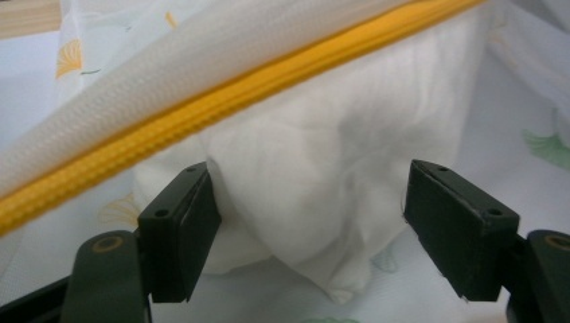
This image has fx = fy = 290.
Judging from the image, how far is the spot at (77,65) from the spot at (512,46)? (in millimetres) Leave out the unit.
361
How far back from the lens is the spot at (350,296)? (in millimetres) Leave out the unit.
120
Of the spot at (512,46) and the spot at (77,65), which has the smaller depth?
spot at (77,65)
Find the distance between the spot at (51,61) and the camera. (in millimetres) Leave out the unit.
203
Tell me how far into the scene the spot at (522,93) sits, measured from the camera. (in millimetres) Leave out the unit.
234
